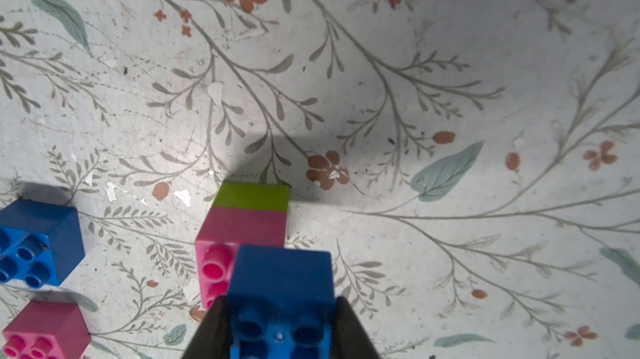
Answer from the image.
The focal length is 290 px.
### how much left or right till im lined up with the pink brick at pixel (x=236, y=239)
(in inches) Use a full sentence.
Centering the tool tip on the pink brick at pixel (x=236, y=239) calls for a sideways translation of 0.7 inches to the left.

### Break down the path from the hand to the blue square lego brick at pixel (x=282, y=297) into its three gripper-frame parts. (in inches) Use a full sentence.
The TCP reaches the blue square lego brick at pixel (x=282, y=297) after a tool-frame translation of 0.0 inches to the left, 0.6 inches up and 0.2 inches back.

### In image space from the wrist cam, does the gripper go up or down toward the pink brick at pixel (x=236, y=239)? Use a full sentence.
In image space, the end effector points at the pink brick at pixel (x=236, y=239) after moving up.

